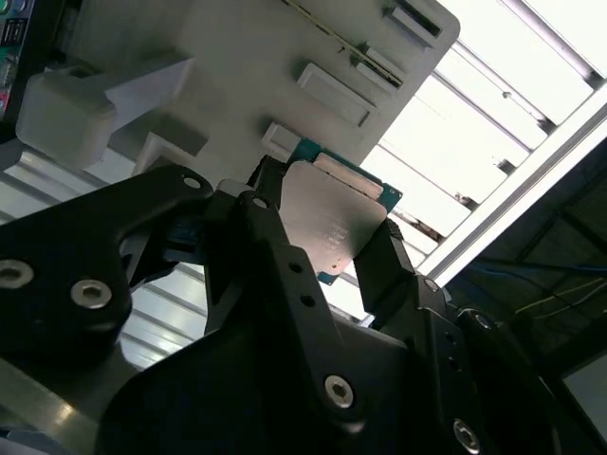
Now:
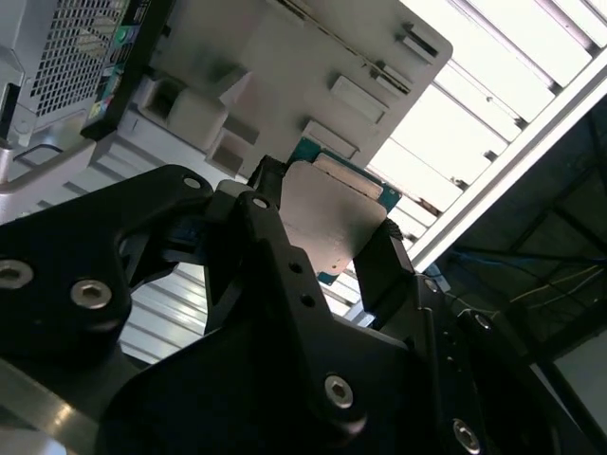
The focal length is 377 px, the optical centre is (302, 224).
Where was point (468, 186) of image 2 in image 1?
[477, 205]
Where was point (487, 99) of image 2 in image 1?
[504, 94]
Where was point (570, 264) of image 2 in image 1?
[579, 274]
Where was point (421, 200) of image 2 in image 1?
[418, 222]
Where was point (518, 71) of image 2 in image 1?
[545, 57]
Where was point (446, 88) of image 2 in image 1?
[450, 80]
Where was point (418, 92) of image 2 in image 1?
[414, 85]
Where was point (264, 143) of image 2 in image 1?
[214, 153]
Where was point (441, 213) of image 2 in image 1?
[443, 238]
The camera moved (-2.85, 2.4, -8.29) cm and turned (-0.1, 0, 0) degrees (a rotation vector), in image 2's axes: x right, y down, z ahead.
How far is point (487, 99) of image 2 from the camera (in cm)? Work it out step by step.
Match in image 1: (504, 94)
Lens distortion: small
Corrected for the turn = (504, 94) rotated by (0.1, 0, 0) degrees = (504, 93)
Disparity in x = 504 - 487 = 17 px
Pixels from centre = 504 - 302 = 202 px
Depth = (focal length * move right - pixels from centre * move ahead) / disparity = (377 * (-2.85) - 202 * (-8.29)) / 17 = (-1074.45 - (-1674.58)) / 17 = 600.13 / 17 = 35.3 cm
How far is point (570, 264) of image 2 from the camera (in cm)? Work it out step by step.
Match in image 1: (579, 274)
Lens distortion: small
Corrected for the turn = (579, 274) rotated by (0.1, 0, 0) degrees = (579, 273)
Disparity in x = 579 - 570 = 9 px, too small to triangulate
Estimated depth ≈ 137.0 cm
